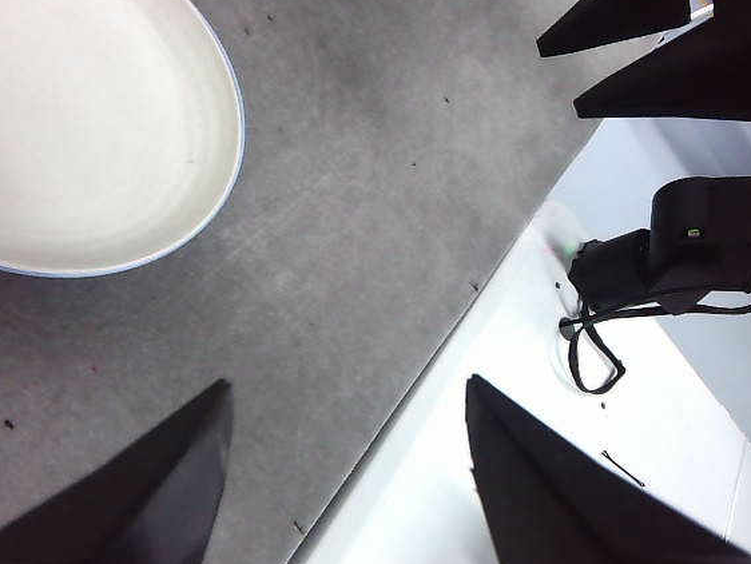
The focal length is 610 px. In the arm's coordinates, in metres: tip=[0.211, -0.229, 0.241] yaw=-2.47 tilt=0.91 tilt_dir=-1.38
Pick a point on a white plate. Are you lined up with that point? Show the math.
White plate: at (54, 102)
Going straight down, the gripper lands at: (127, 470)
Gap right in the image ≈ -0.065 m
Gap up in the image ≈ 0.174 m
Image right, in the arm's axes = (cos(yaw), sin(yaw)) = (cos(-2.47), sin(-2.47)) = (-0.783, -0.622)
Image up, in the arm's axes = (-sin(yaw), cos(yaw)) = (0.622, -0.783)
Move = gap right * image right + gap up * image up = -0.065 * (-0.783, -0.622) + 0.174 * (0.622, -0.783) = (0.159, -0.096) m
Goal = tip + move = (0.211, -0.229) + (0.159, -0.096) = (0.370, -0.325) m
Distance to move = sqrt(0.159^2 + (-0.096)^2) = 0.186 m
Lined up (within 0.02 m)? 0.186 >= 0.02, so no
